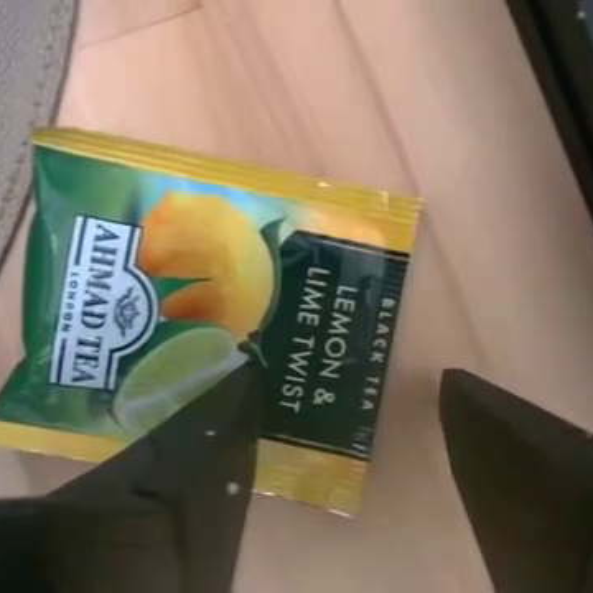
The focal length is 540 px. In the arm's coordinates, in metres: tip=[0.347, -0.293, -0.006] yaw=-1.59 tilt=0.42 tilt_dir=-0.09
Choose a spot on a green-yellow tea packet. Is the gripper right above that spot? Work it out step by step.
Green-yellow tea packet: pixel (213, 336)
Where the gripper would land: (358, 391)
Error right in the image ≈ -0.028 m
Error up in the image ≈ 0.010 m
Image right, in the arm's axes = (cos(yaw), sin(yaw)) = (cos(-1.59), sin(-1.59)) = (-0.019, -1.000)
Image up, in the arm's axes = (-sin(yaw), cos(yaw)) = (1.000, -0.019)
Move = error right × image right + error up × image up = -0.028 × (-0.019, -1.000) + 0.010 × (1.000, -0.019) = (0.011, 0.028) m
New position = tip + move = (0.347, -0.293) + (0.011, 0.028) = (0.358, -0.265) m
Length of the move = √(0.011² + 0.028²) = 0.030 m
Lined up (within 0.02 m)? 0.030 ≥ 0.02, so no
